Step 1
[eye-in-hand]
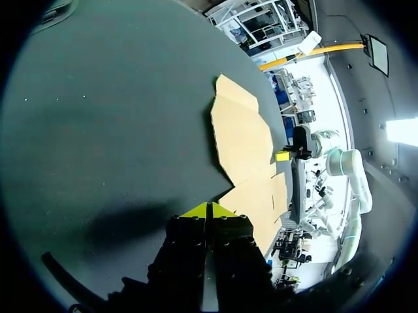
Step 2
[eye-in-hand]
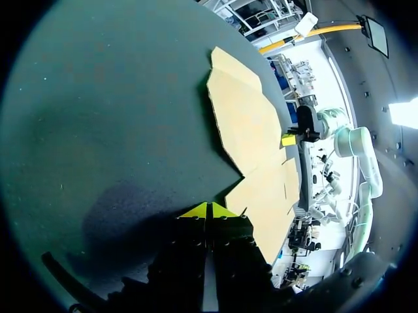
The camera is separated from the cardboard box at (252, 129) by 189 mm.
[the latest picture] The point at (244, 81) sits 211 mm from the camera.
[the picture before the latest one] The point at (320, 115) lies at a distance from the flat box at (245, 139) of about 4901 mm.
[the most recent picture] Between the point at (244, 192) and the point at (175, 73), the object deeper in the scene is the point at (244, 192).
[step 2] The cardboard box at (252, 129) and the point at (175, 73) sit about 129 mm from each other.
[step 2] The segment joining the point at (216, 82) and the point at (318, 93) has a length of 4972 mm.
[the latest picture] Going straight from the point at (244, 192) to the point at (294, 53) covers 5268 mm.
